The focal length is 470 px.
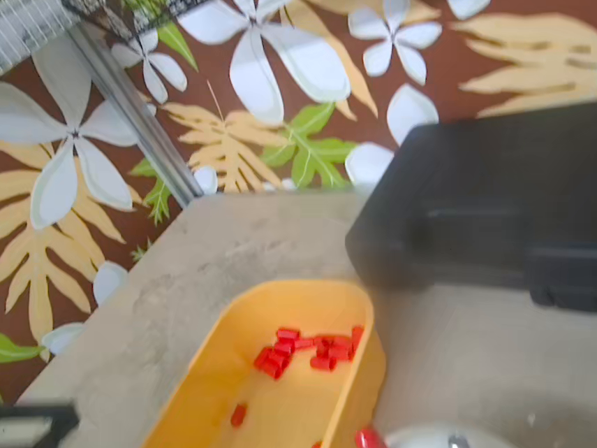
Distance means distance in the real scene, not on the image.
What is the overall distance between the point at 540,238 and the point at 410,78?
0.25 m

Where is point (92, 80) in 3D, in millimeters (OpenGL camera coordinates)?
(-333, 213, -775)

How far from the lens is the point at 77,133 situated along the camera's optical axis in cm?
75.5

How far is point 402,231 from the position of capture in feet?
1.35

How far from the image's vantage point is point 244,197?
75.9 cm

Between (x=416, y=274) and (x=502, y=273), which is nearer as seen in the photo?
(x=502, y=273)

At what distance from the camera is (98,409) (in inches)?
21.04

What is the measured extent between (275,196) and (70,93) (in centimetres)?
35.8

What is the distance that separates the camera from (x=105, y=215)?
2.599 feet

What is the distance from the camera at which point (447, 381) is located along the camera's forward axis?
0.36 m

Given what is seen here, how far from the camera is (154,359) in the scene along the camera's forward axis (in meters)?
0.55

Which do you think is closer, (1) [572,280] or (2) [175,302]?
(1) [572,280]

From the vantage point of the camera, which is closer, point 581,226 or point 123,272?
point 581,226

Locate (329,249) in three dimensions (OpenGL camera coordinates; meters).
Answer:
(0.037, -0.030, -0.550)

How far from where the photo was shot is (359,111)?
583 mm

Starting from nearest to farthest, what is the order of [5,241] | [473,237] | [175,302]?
1. [473,237]
2. [175,302]
3. [5,241]

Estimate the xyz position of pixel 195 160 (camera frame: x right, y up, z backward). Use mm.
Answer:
(-181, 102, -839)

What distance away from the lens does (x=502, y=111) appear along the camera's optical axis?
0.49 meters

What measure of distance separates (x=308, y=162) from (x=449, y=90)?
0.24m

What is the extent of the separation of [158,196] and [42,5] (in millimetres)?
363

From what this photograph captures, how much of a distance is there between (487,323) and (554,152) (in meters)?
0.14

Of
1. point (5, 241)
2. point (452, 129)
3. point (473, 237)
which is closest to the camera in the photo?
point (473, 237)

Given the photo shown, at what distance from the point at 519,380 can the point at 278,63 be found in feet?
1.43
